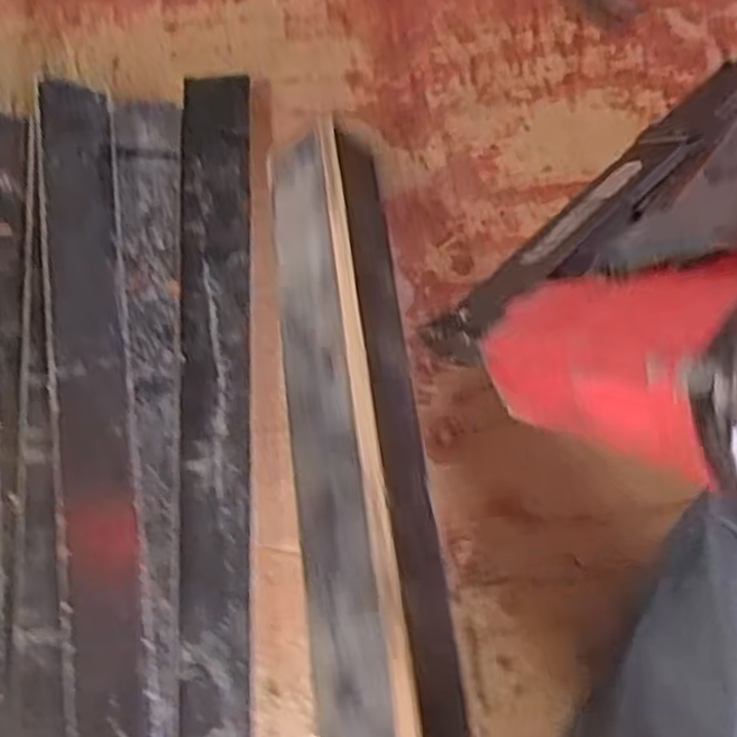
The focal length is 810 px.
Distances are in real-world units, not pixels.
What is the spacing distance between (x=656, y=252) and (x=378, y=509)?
0.616ft

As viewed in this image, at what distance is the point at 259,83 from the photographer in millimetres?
619

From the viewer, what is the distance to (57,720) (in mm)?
434

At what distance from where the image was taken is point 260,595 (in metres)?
0.50

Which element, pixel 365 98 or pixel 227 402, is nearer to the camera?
pixel 227 402

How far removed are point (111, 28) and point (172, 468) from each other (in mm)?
341

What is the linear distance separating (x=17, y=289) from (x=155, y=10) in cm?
24.5

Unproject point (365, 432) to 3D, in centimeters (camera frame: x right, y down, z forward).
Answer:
(-0.2, 3.5, 43.2)

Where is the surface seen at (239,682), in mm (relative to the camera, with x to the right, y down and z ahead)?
(-78, 190, 470)

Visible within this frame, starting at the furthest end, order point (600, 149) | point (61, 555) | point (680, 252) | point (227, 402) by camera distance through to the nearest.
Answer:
point (600, 149)
point (227, 402)
point (61, 555)
point (680, 252)

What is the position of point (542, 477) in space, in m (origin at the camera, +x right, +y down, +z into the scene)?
(0.114, 0.073, 0.535)

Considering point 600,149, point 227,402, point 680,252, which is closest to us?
point 680,252

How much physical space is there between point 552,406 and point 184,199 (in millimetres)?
295

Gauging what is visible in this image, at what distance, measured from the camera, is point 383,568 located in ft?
1.29

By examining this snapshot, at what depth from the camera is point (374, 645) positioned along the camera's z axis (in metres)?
0.38

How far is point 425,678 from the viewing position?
1.209 ft

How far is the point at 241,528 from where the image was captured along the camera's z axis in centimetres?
50.2

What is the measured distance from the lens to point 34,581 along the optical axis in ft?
1.51

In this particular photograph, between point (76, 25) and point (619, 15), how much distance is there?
40.1cm

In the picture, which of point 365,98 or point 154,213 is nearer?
point 154,213

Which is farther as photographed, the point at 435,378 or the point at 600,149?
the point at 600,149

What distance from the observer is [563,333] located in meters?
0.39

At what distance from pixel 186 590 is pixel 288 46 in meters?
0.40
